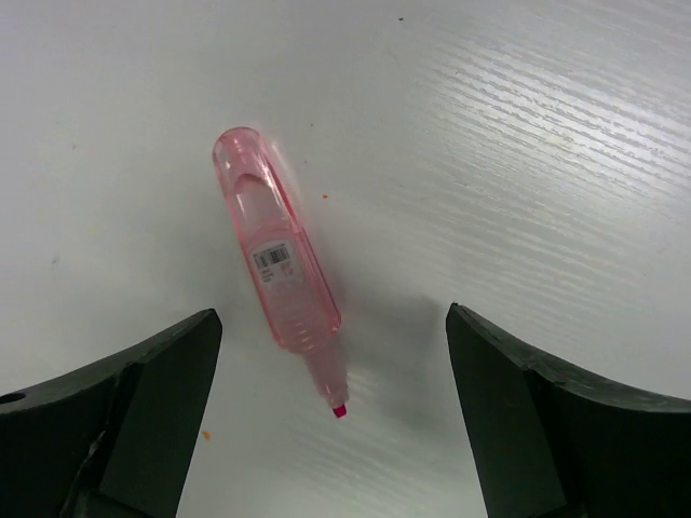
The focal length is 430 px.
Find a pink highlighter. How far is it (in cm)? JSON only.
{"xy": [298, 304], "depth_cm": 16.7}
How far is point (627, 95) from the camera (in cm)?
14.5
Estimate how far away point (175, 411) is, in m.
0.112
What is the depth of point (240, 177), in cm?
16.4
